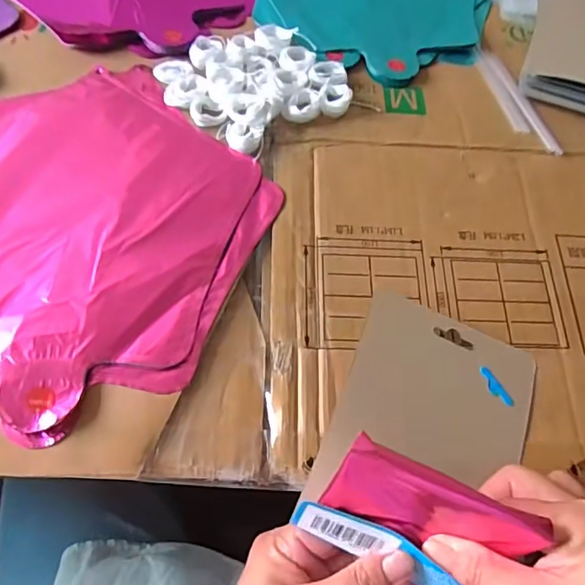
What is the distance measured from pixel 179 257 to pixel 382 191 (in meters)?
0.156

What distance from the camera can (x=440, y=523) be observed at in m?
0.253

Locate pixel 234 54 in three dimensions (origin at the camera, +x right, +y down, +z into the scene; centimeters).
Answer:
(-4.8, -19.7, 41.3)

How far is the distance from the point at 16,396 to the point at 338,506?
0.186 metres

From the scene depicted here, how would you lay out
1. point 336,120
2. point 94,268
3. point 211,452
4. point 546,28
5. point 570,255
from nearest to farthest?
point 211,452, point 94,268, point 570,255, point 336,120, point 546,28

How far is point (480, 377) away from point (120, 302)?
0.226 meters

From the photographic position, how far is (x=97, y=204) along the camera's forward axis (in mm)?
340

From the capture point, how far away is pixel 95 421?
0.284 meters

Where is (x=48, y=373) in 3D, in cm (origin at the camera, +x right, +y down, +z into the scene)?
(-14.0, 4.6, 28.6)

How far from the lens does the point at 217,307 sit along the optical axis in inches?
12.62

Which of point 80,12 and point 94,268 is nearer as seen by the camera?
point 94,268

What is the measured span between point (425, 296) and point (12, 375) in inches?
10.14

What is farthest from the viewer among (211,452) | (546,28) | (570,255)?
(546,28)

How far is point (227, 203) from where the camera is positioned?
1.152 feet

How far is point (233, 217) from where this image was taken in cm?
34.7

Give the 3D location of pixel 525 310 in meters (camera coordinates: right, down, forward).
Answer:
(0.156, 0.012, 0.337)

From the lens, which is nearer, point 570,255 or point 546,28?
point 570,255

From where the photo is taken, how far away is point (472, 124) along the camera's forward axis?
1.326 feet

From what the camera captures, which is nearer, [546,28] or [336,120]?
[336,120]

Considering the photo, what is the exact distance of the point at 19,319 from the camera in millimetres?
302

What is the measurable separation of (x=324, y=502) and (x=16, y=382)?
0.184 m

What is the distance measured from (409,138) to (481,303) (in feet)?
0.479

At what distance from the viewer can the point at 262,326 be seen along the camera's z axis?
1.063 feet
